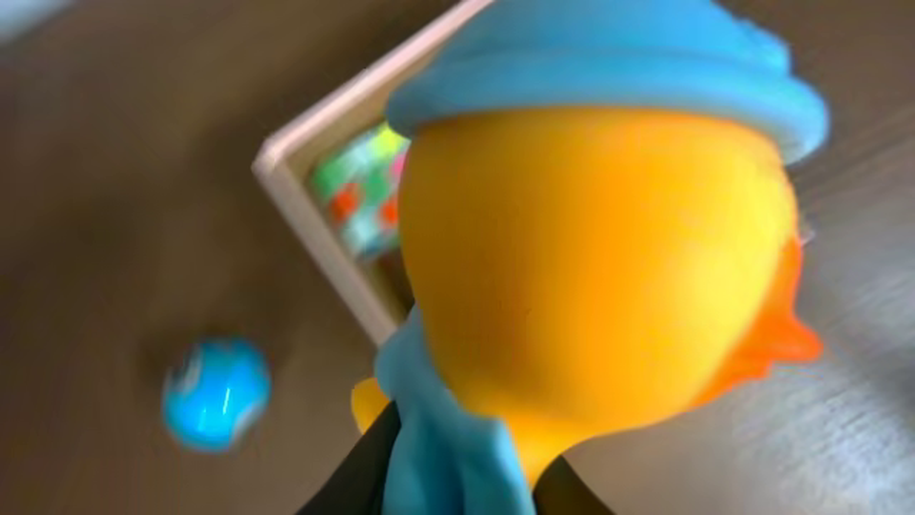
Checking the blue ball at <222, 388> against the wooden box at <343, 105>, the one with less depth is the wooden box.
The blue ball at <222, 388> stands 6cm high.
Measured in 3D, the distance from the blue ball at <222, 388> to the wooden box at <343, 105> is 18cm.
